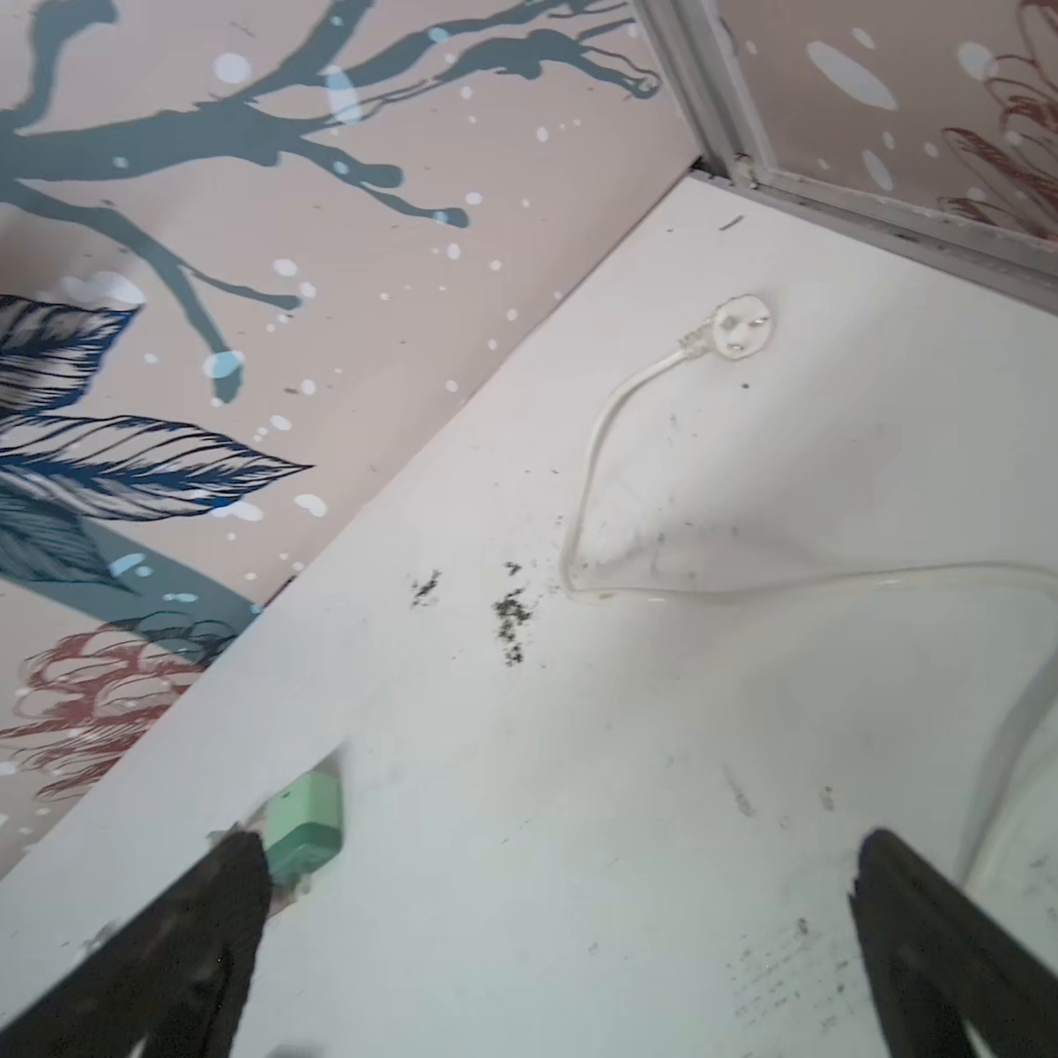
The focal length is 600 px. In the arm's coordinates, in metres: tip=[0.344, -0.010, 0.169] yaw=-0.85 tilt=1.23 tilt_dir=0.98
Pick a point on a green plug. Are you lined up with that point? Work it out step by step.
Green plug: at (301, 813)
Going straight down, the gripper lands at: (840, 944)
Error right in the image ≈ -0.273 m
Error up in the image ≈ 0.074 m
Image right, in the arm's axes = (cos(yaw), sin(yaw)) = (cos(-0.85), sin(-0.85)) = (0.660, -0.751)
Image up, in the arm's axes = (-sin(yaw), cos(yaw)) = (0.751, 0.660)
Move = error right × image right + error up × image up = -0.273 × (0.660, -0.751) + 0.074 × (0.751, 0.660) = (-0.125, 0.254) m
Target = tip + move = (0.344, -0.010) + (-0.125, 0.254) = (0.219, 0.244) m
Distance to move = √((-0.125)² + 0.254²) = 0.283 m
Lined up (within 0.02 m)? 0.283 ≥ 0.02, so no
